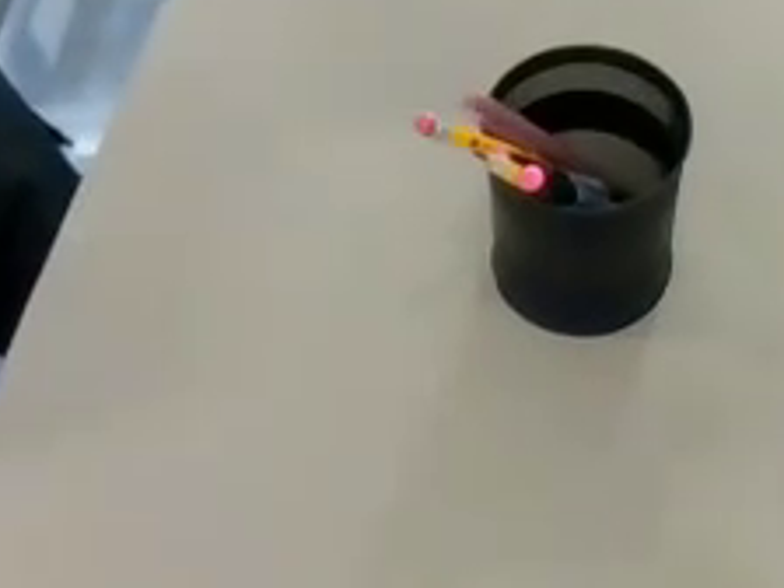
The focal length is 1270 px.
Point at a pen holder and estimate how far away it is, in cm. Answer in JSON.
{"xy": [586, 267], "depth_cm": 50.8}
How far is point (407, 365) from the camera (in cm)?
55.8
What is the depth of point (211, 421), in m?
0.55
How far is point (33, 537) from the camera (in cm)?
53.7
